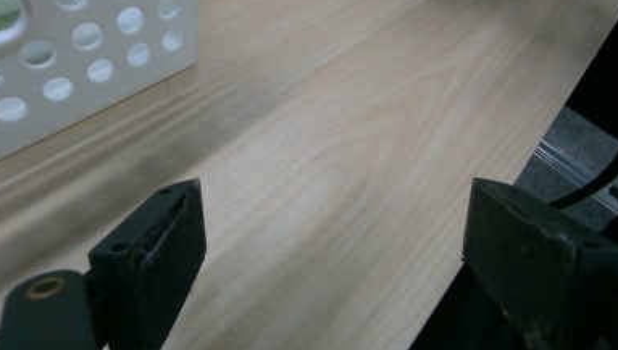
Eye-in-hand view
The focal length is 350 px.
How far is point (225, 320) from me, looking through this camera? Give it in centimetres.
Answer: 11.5
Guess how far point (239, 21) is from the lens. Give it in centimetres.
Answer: 18.6
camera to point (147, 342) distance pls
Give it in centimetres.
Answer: 6.6
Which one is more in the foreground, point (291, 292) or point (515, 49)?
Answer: point (291, 292)
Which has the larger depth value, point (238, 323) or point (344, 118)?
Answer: point (344, 118)
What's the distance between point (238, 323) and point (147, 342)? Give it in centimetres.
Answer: 5.3
